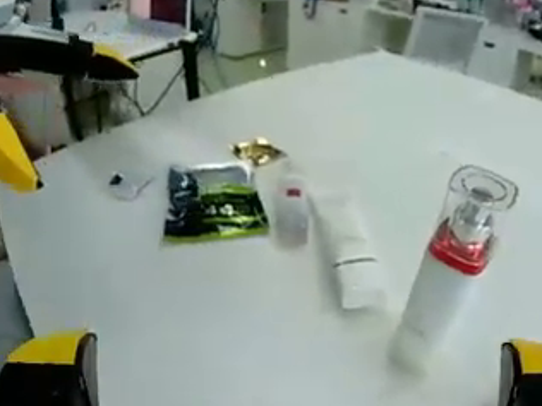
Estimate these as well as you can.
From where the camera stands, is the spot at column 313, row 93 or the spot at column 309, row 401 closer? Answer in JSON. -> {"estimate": "spot at column 309, row 401"}
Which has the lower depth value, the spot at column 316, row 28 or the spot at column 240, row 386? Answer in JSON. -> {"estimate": "spot at column 240, row 386"}
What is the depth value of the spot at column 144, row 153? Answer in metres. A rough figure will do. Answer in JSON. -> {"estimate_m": 0.55}
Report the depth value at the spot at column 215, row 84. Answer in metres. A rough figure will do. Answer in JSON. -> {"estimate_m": 3.03}
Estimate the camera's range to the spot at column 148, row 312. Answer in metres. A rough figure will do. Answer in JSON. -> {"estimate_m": 0.31}
